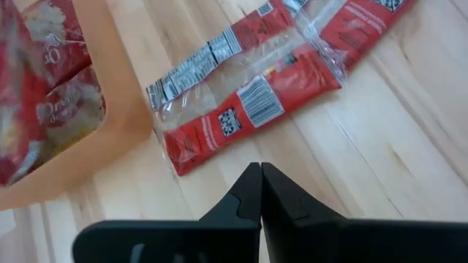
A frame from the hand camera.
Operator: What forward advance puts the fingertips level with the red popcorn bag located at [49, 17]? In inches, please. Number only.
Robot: 7.4
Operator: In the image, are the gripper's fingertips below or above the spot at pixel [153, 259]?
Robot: above
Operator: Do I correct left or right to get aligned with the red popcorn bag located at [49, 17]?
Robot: left
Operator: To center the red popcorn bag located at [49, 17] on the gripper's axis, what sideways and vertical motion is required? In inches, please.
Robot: left: 8.4, up: 3.3
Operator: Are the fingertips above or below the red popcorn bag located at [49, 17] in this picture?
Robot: below
